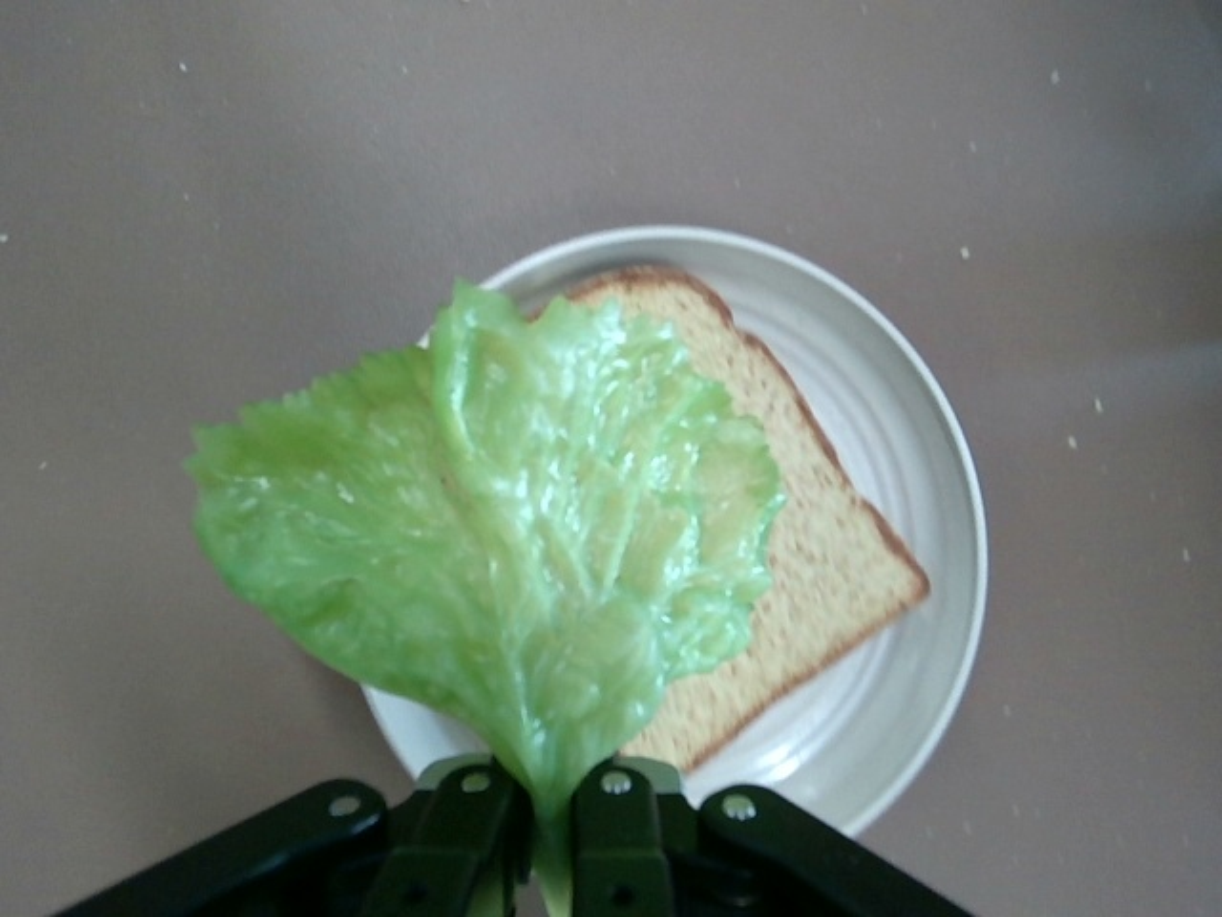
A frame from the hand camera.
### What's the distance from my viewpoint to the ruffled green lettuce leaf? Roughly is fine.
About 117mm from the camera.

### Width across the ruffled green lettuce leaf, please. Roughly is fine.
77mm wide.

